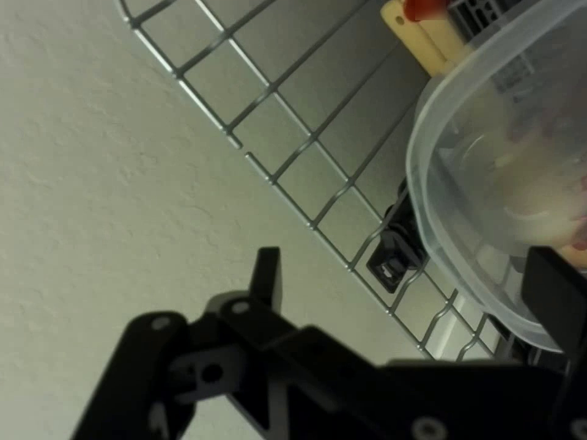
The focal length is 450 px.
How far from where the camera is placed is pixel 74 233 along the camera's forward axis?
0.33m

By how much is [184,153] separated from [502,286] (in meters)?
0.27

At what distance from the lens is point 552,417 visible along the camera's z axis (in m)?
0.07

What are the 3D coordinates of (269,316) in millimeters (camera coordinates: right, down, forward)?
(-6, 24, 112)

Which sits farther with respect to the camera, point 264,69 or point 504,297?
point 264,69

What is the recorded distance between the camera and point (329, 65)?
432 millimetres

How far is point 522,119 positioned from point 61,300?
0.32 meters

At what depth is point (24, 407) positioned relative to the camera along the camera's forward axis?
0.997 ft

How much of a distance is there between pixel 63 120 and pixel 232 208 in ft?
0.47

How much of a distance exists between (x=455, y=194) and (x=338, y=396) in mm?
181

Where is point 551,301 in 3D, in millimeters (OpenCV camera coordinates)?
(82, 26, 137)

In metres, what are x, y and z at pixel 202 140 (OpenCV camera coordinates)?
(-0.079, -0.069, 0.395)

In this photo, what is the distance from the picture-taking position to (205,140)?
396 mm

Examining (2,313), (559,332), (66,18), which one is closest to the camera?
(559,332)

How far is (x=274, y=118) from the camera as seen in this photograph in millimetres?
432

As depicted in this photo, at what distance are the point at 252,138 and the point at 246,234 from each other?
90 millimetres

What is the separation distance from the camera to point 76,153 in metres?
0.34

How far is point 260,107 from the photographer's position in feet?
1.40

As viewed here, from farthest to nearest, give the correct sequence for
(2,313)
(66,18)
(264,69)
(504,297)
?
(264,69) > (66,18) > (2,313) > (504,297)

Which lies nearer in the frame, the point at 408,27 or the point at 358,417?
the point at 358,417

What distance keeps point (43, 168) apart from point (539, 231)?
0.34 m

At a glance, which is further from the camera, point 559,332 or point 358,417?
point 559,332

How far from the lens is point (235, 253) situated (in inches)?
15.64
